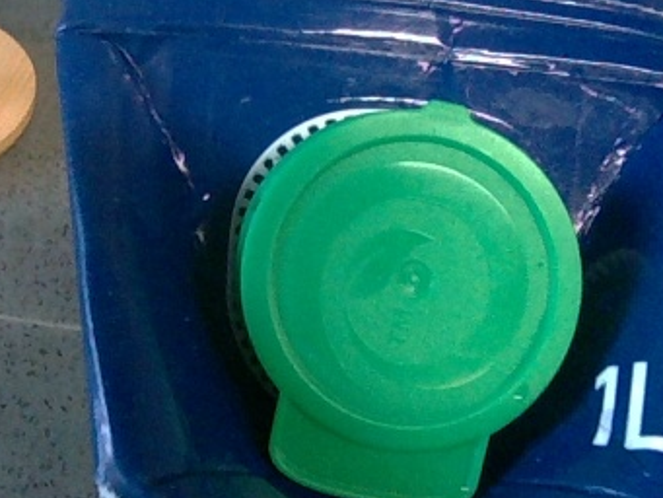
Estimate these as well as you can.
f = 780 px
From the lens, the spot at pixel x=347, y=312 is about sixty-eight millimetres away.
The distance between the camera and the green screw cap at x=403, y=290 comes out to sixty-eight millimetres.
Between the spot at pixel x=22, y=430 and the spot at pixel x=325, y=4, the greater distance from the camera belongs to the spot at pixel x=22, y=430.
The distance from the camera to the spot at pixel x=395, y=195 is sixty-eight millimetres.
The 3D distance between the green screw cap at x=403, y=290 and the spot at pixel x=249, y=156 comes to nineteen millimetres.
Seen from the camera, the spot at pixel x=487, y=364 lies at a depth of sixty-nine millimetres.
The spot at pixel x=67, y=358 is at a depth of two hundred sixty millimetres.
